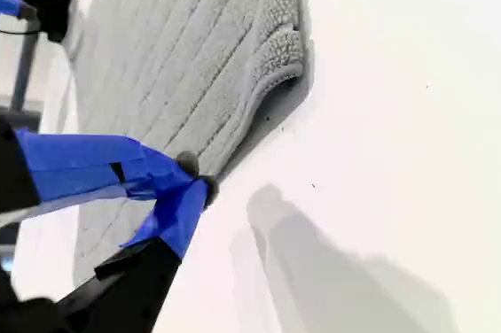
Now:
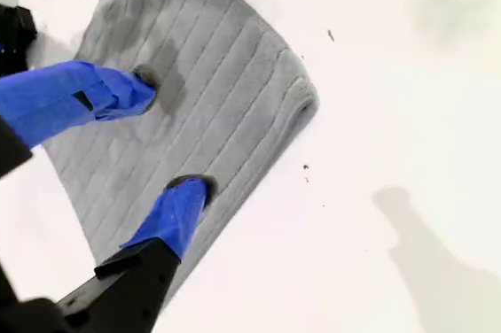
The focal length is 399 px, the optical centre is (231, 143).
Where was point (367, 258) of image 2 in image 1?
[312, 190]
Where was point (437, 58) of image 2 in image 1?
out of view
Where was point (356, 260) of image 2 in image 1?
[298, 196]
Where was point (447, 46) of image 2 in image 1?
out of view
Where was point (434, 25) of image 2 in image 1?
out of view
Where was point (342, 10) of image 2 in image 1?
out of view
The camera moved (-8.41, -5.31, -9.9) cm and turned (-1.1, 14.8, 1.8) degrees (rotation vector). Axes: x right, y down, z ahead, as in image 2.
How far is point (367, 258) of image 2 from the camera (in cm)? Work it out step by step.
In image 1: (312, 190)
Lens distortion: small
With the camera's turn undone = (312, 190) rotated by (1.1, -14.8, -1.8) degrees = (209, 180)
Parallax in x = 209 - 367 = -158 px
Pixels from centre = 209 - 231 = -22 px
Depth = (focal length * move right - pixels from centre * move ahead) / parallax = (399 * (-8.41) - (-22) * (-9.9)) / (-158) = (-3355.59 - 217.8) / (-158) = -3573.39 / (-158) = 22.6 cm
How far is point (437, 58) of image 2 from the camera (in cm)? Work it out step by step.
In image 1: out of view, so can't triangulate
Estimated depth ≈ 20.7 cm
